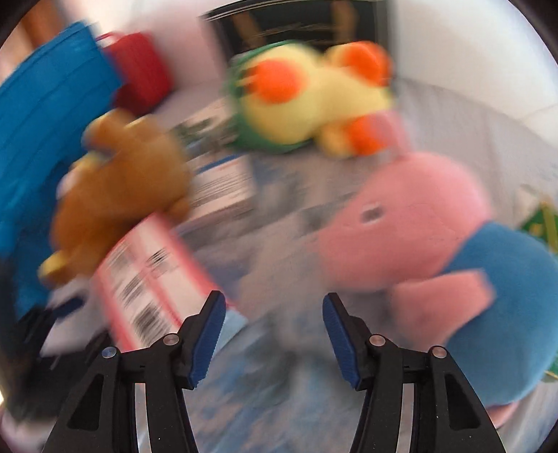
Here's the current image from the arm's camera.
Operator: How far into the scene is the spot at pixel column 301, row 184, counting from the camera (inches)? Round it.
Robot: About 8 in.
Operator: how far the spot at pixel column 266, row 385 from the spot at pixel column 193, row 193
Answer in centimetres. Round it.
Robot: Around 19 cm.
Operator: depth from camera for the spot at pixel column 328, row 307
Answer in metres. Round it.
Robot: Around 0.10 m.
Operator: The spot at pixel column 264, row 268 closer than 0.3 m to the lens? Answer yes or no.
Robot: Yes.
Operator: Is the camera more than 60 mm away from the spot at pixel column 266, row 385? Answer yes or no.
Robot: Yes.
